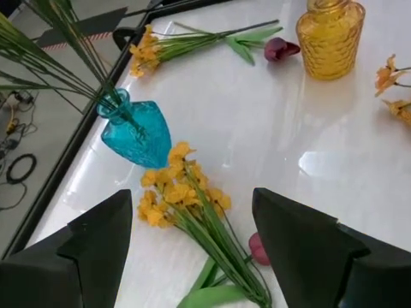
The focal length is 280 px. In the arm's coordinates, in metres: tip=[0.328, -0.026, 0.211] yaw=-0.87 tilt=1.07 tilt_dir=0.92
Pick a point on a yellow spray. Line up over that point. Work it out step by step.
Yellow spray: at (182, 192)
Going straight down, the gripper lands at: (261, 307)
Gap right in the picture ≈ -0.057 m
Gap up in the picture ≈ 0.114 m
Picture right, in the arm's axes = (cos(yaw), sin(yaw)) = (cos(-0.87), sin(-0.87)) = (0.645, -0.764)
Picture up, in the arm's axes = (-sin(yaw), cos(yaw)) = (0.764, 0.645)
Move = gap right × picture right + gap up × picture up = -0.057 × (0.645, -0.764) + 0.114 × (0.764, 0.645) = (0.050, 0.117) m
Target = tip + move = (0.328, -0.026) + (0.050, 0.117) = (0.378, 0.091) m
Length of the move = √(0.050² + 0.117²) = 0.127 m
Lined up before the move (within 0.02 m)? 0.127 ≥ 0.02, so no
